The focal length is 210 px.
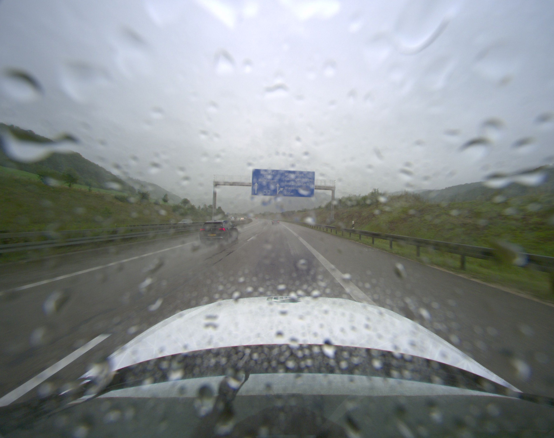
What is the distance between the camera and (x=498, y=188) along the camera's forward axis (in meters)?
11.8

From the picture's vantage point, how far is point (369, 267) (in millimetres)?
6104

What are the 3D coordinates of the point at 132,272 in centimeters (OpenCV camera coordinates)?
(-423, 153, 591)

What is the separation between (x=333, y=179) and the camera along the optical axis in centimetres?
3550

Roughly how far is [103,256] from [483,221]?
69.8 feet

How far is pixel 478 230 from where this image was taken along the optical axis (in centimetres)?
1013

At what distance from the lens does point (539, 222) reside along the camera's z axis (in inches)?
318

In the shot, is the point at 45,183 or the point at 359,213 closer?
the point at 359,213

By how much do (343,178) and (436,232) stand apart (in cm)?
2406

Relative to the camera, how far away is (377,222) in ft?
70.6

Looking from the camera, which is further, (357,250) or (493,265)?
(357,250)

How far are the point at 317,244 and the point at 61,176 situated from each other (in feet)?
187

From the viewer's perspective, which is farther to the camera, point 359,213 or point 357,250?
point 359,213

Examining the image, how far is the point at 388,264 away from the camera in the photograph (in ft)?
21.7

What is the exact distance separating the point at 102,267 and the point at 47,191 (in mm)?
48979

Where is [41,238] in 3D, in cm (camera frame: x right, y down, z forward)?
(-1139, 96, 989)

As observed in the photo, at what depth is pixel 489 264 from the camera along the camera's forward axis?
283 inches

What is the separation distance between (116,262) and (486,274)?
38.9 ft

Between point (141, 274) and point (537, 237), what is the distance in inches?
529

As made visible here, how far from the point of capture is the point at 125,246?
46.1ft

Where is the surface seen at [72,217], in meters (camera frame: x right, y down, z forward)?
(-35.04, -0.01, 34.81)

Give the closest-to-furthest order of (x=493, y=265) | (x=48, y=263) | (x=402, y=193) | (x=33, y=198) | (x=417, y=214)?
1. (x=493, y=265)
2. (x=48, y=263)
3. (x=417, y=214)
4. (x=402, y=193)
5. (x=33, y=198)

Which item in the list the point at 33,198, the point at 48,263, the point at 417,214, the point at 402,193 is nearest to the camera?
the point at 48,263
